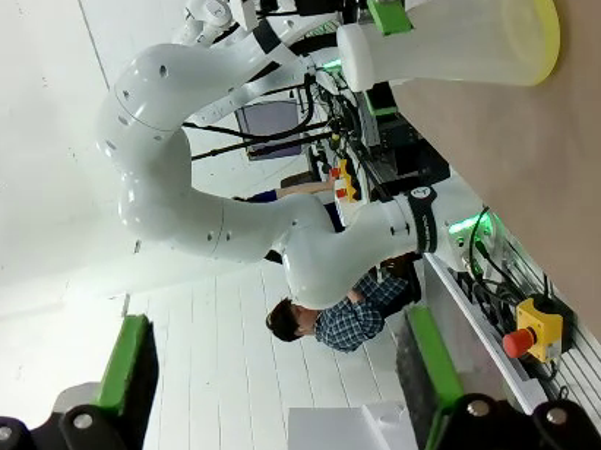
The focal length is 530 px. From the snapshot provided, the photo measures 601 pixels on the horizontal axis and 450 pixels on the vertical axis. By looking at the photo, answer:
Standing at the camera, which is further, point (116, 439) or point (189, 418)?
point (189, 418)

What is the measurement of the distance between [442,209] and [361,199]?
3.999ft

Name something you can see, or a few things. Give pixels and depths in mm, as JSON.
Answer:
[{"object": "flask", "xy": [473, 29], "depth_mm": 396}]

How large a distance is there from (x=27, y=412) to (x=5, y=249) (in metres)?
2.146

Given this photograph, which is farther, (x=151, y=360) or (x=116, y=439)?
(x=151, y=360)

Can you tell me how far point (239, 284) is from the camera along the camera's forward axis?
12.424 ft

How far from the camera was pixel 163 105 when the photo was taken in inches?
22.17

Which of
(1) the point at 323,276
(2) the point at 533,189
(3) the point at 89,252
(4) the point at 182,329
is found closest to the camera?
(2) the point at 533,189

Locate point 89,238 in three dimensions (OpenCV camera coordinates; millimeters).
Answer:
(-1873, 140, 4489)

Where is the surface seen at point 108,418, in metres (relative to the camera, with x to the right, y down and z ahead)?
(-0.044, 0.047, 0.115)

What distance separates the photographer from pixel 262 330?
3360 mm

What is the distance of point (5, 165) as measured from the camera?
13.784ft

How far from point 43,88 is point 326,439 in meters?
3.804

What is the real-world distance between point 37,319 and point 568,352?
3764mm

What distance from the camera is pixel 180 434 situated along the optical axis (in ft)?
8.892

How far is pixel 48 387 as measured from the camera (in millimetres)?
3038

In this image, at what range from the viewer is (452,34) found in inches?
15.59

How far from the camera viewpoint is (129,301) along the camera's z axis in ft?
12.118
